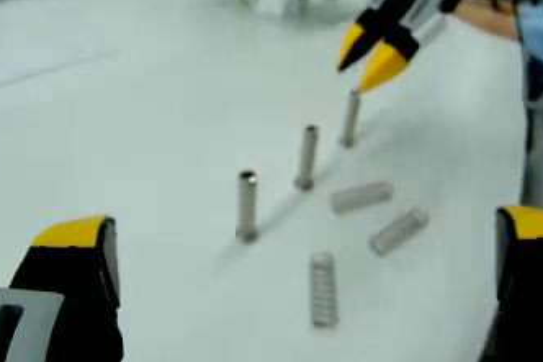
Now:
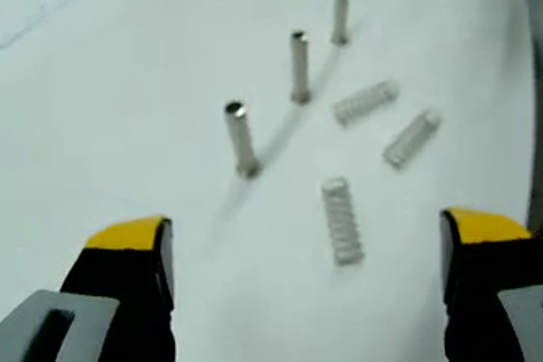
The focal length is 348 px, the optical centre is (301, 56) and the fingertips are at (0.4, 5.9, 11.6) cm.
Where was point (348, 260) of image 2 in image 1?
[324, 323]
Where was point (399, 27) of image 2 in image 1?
[404, 138]
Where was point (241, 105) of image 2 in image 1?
[253, 175]
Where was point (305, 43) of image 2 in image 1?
[316, 136]
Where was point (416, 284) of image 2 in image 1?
[381, 353]
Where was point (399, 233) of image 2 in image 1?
[373, 308]
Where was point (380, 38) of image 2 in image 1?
[384, 145]
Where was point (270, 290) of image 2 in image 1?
[249, 336]
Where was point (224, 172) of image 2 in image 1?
[226, 231]
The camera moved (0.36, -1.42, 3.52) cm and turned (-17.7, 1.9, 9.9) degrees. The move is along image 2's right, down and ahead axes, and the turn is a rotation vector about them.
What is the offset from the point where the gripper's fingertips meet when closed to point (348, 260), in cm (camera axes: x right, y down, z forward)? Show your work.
Match in image 1: (324, 323)
Lens distortion: too large to triangulate
Estimated depth ~ 16.5 cm
Right of the camera ~ 2.6 cm
Down from the camera ~ 11.1 cm
Offset = (right, down, depth) - fingertips = (2.6, 11.1, 16.5) - (0.4, 5.9, 11.6) = (2.2, 5.2, 4.9) cm
Is that point where the fingertips would close? no
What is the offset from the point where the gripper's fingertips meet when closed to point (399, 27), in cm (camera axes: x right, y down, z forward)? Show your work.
Match in image 1: (404, 138)
Lens distortion: too large to triangulate
Estimated depth ~ 34.2 cm
Right of the camera ~ 10.0 cm
Down from the camera ~ -2.9 cm
Offset = (right, down, depth) - fingertips = (10.0, -2.9, 34.2) - (0.4, 5.9, 11.6) = (9.6, -8.8, 22.6) cm
Is that point where the fingertips would close? no
